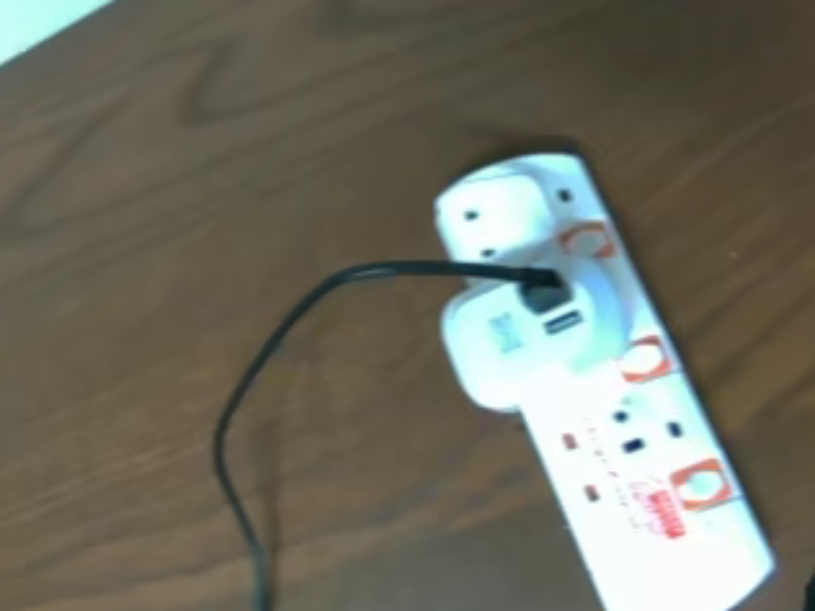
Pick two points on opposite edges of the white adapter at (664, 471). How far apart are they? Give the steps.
Actual size ~ 6.7 cm
Opposite edges: (568, 518), (719, 445)
Apparent size = sqrt((719 - 568)**2 + (518 - 445)**2) = 168 px
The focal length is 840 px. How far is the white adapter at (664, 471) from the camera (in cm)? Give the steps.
Distance from the camera = focal length * actual size / apparent size = 840 * 6.7 / 168 = 33.5 cm
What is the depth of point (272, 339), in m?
0.42
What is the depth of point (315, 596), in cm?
39.6
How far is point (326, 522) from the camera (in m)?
0.40
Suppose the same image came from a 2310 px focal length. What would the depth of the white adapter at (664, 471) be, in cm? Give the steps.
Distance from the camera = focal length * actual size / apparent size = 2310 * 6.7 / 168 = 92.1 cm
